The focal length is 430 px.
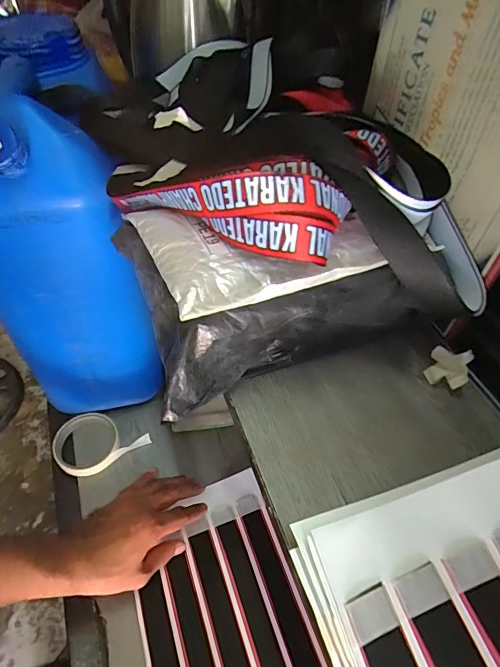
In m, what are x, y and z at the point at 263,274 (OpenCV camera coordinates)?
(0.009, -0.039, 0.283)

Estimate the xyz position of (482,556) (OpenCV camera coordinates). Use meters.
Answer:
(0.135, 0.130, 0.250)

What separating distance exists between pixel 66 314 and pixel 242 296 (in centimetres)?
28.4

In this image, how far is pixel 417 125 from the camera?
0.372 meters

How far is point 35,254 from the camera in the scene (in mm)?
416

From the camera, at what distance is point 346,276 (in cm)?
30.4

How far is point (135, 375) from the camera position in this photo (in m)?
0.576

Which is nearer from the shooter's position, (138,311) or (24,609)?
(138,311)

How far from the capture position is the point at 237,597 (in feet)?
1.688

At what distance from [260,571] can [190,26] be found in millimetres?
657

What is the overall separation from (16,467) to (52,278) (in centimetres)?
123.1

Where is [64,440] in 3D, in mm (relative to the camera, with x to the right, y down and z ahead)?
(-271, 156, 627)

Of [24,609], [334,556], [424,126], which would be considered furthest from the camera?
[24,609]

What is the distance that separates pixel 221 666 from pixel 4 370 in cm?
151.0

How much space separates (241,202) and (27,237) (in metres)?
0.248

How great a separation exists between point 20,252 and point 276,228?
28.3 cm

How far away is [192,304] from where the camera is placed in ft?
0.862

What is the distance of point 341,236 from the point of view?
0.308 m

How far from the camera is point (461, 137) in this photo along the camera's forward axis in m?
0.333

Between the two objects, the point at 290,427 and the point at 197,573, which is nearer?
the point at 290,427

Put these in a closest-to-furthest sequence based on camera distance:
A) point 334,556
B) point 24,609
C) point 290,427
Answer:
point 334,556 < point 290,427 < point 24,609

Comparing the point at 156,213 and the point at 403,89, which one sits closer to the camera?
the point at 156,213

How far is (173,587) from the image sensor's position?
49.2cm
